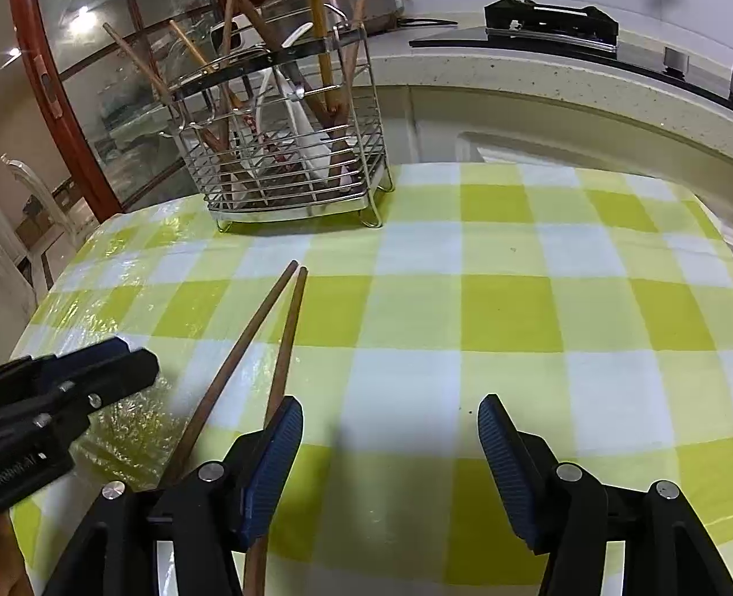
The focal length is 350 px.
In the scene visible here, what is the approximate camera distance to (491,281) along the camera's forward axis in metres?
0.205

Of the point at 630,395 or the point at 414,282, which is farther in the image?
the point at 414,282

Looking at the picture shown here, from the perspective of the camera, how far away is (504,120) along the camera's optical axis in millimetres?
344

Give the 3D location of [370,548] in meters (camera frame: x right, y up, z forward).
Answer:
(0.000, -0.103, 0.119)

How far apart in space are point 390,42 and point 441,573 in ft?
2.092

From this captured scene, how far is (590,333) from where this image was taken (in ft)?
0.539

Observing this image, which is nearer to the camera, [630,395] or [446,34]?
[630,395]

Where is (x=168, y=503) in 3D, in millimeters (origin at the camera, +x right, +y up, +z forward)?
(-50, -49, 66)

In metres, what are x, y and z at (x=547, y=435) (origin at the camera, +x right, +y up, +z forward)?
(0.081, -0.061, 0.135)

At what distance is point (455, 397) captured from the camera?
0.160 metres

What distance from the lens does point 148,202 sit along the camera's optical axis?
3.177ft

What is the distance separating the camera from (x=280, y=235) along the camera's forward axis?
28.4 cm

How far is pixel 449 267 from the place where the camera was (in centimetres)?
22.0

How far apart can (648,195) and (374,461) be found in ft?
1.047

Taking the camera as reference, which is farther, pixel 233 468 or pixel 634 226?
pixel 634 226

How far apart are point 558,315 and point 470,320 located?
2.04 inches

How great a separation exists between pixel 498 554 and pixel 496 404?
0.219ft

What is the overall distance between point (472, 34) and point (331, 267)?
0.448 meters

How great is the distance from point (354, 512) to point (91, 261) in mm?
466

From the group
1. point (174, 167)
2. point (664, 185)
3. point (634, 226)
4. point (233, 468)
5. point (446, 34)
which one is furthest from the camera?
point (174, 167)

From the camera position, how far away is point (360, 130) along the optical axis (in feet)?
0.760

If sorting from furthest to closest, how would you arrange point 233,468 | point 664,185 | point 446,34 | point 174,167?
point 174,167, point 446,34, point 664,185, point 233,468

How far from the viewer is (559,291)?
18.8 centimetres
